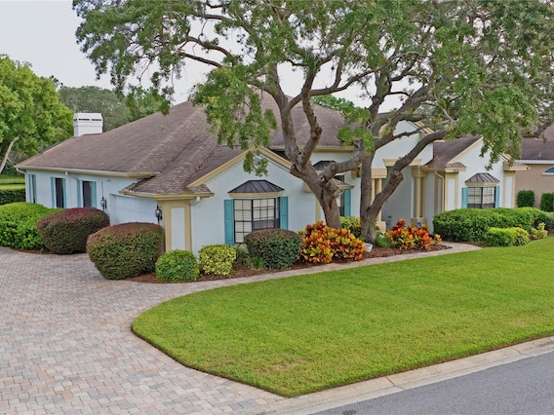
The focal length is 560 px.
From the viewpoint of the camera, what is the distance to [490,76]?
48.7 feet

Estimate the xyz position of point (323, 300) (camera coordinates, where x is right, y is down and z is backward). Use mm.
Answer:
(981, 1973, -11920)

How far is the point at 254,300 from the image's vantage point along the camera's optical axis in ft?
39.4

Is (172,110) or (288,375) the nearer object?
(288,375)

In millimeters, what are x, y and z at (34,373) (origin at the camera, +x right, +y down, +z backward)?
(-3593, 2465, -8350)

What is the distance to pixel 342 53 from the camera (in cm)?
1292

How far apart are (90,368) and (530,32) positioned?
11.8 m

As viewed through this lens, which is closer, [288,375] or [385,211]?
[288,375]

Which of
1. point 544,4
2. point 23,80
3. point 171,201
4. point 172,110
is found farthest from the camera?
point 23,80

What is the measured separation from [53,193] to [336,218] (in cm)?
1327

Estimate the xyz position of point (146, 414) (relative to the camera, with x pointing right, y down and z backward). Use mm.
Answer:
(-1605, 2555, -6940)

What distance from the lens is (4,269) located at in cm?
1647

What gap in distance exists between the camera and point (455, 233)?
20.5 meters

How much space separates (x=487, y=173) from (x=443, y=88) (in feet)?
32.4

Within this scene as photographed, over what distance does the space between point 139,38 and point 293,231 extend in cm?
727

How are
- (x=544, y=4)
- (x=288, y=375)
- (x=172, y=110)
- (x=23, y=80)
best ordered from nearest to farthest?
(x=288, y=375) → (x=544, y=4) → (x=172, y=110) → (x=23, y=80)

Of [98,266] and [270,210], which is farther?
[270,210]

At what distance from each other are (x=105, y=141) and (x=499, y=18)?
16.5 meters

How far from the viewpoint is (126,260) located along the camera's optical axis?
14.5m

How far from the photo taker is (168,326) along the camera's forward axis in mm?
10293

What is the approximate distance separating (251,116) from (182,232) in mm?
4437

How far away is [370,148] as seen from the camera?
14.0 metres

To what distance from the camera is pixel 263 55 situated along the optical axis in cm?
1280
